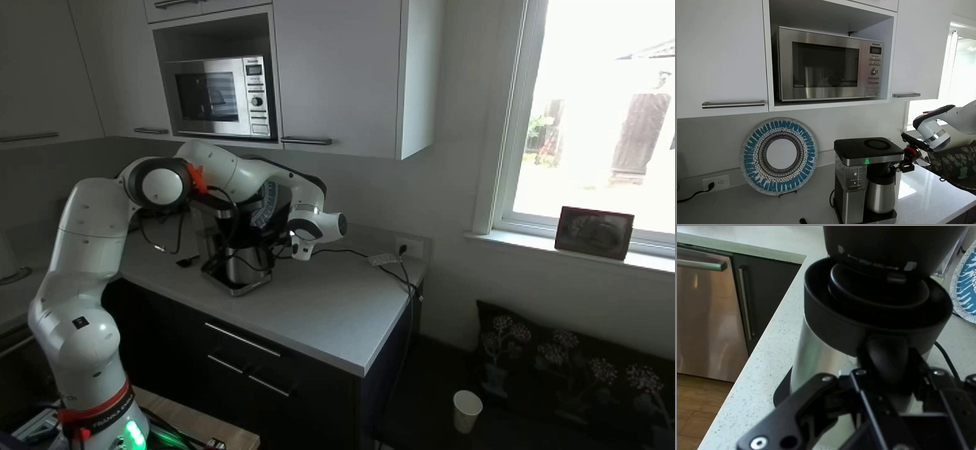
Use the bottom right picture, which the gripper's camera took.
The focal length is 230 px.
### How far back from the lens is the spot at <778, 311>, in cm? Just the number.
50.8

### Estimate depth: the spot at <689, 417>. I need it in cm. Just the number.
122.4

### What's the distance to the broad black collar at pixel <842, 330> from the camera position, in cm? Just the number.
15.1

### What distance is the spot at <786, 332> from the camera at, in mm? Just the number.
457

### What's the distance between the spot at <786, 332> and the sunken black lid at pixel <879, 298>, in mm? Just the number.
321

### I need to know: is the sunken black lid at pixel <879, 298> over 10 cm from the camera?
yes

